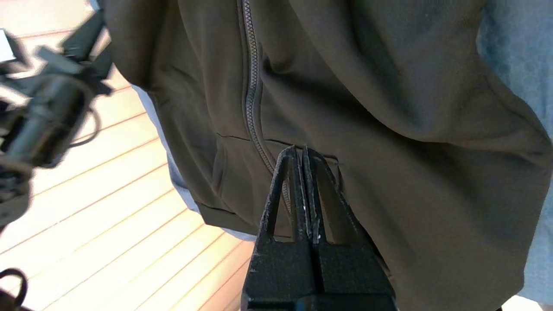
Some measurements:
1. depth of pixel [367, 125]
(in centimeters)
23.4 centimetres
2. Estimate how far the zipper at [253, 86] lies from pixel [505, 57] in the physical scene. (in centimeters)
20.5 centimetres
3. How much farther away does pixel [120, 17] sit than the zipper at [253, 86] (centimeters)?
4.5 centimetres
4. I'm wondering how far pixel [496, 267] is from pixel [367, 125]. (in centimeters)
15.2 centimetres
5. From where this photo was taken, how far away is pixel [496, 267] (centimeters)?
21.8 centimetres
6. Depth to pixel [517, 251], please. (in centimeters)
20.1 centimetres
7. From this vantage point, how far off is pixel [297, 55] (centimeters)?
25.1 centimetres
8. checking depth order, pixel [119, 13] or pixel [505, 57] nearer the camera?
pixel [505, 57]
